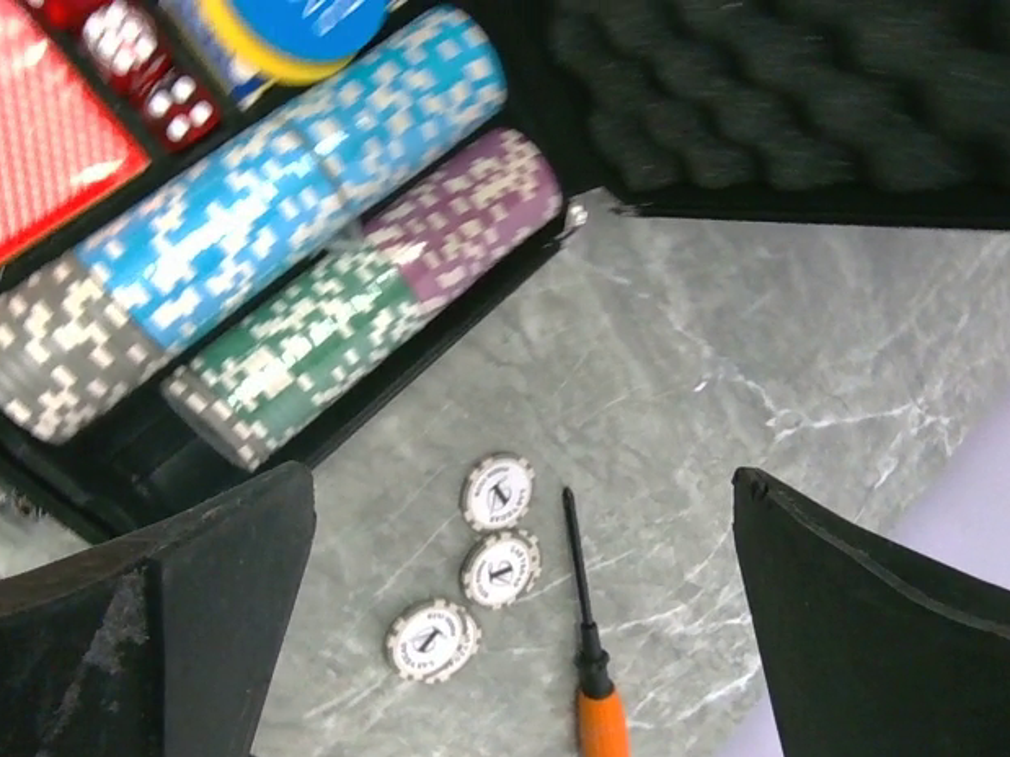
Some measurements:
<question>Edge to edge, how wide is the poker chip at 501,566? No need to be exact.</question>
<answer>4 centimeters</answer>
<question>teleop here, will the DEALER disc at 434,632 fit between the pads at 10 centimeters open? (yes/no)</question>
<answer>Yes</answer>
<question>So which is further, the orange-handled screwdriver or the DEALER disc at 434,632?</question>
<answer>The orange-handled screwdriver</answer>
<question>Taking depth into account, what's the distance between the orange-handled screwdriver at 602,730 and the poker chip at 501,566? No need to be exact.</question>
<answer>13 centimeters</answer>
